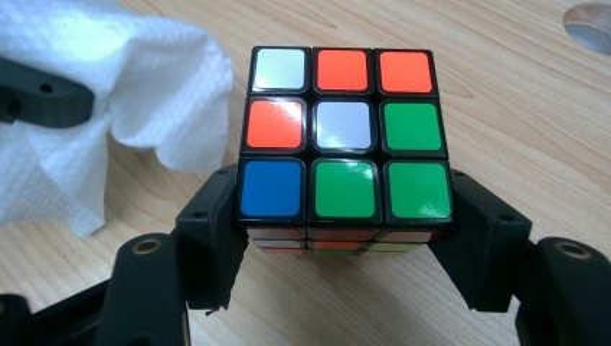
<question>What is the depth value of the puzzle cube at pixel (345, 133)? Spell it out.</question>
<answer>Eight centimetres</answer>
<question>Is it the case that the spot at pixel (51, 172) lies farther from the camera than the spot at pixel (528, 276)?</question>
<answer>Yes</answer>
